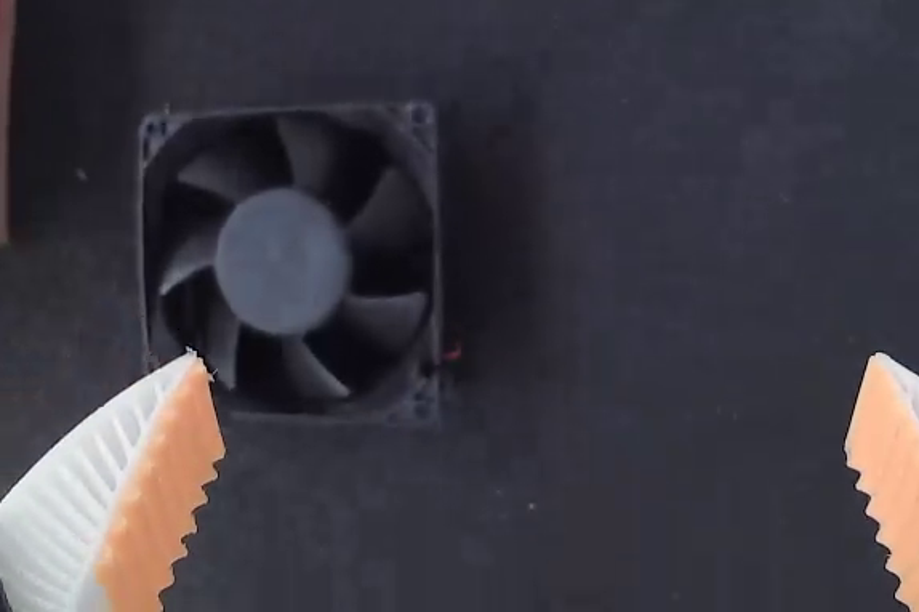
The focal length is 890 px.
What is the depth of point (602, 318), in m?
0.268
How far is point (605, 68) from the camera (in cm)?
26.4
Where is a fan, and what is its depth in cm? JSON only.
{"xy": [293, 274], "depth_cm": 23.1}
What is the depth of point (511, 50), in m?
0.265
